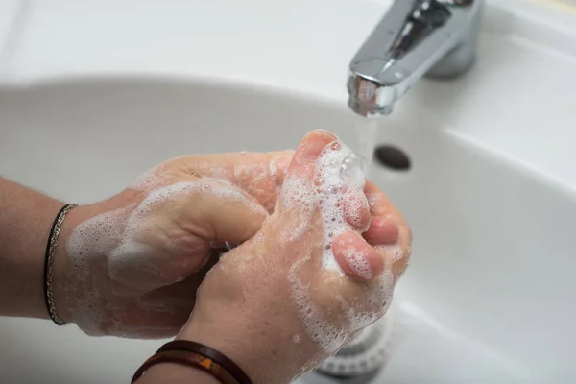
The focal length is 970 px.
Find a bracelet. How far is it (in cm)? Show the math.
Pixel: (51, 260)
Opposite edges: (50, 318), (62, 206)
Size in the image = √((62 - 50)² + (318 - 206)²) = 113 px
Actual size ≈ 6.2 cm
Distance from the camera = focal length × actual size / size in the image = 970 × 6.2 / 113 = 53.2 cm
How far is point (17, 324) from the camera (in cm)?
62.4
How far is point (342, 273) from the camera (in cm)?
48.6
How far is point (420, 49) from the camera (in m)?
0.571
